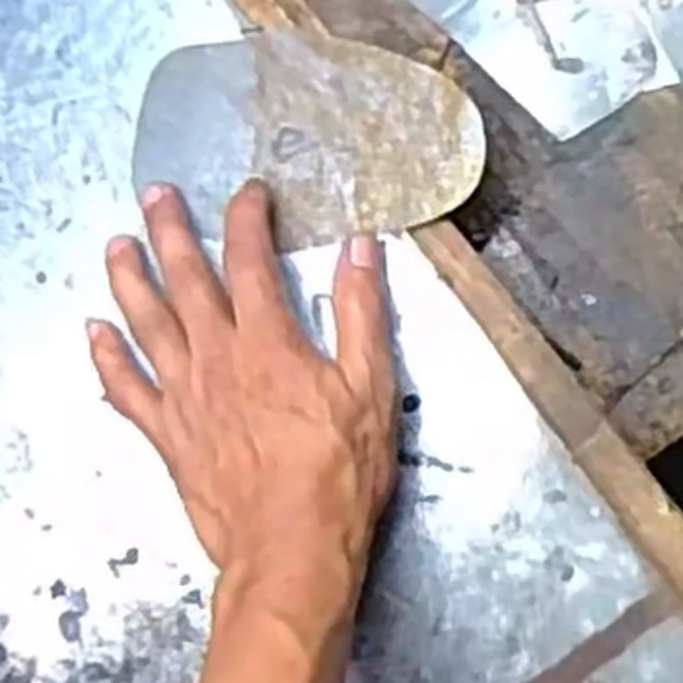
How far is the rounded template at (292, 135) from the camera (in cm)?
51.2
